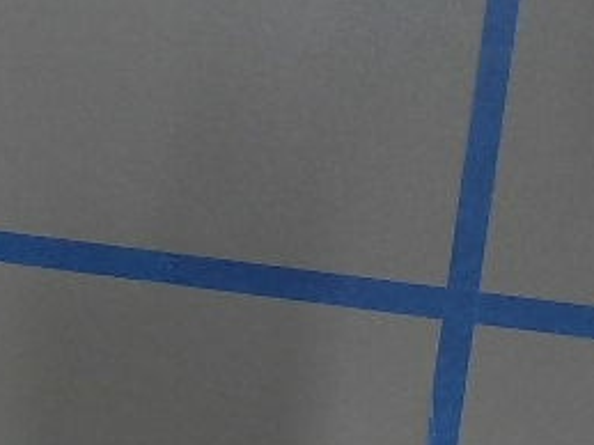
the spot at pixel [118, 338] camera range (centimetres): 33.6
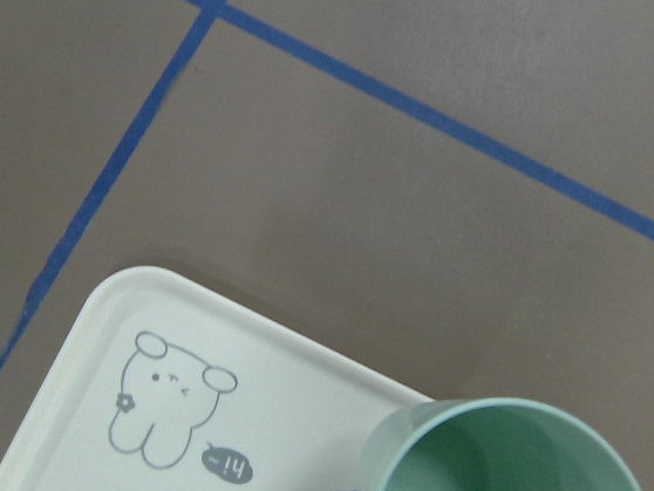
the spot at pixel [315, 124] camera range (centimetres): 30.3
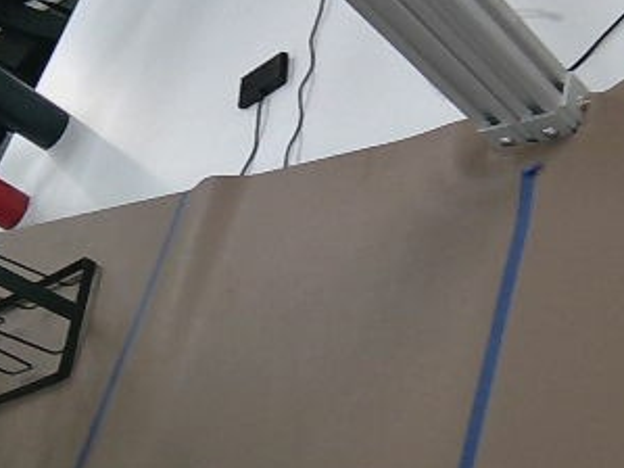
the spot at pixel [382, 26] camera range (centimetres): 56.6
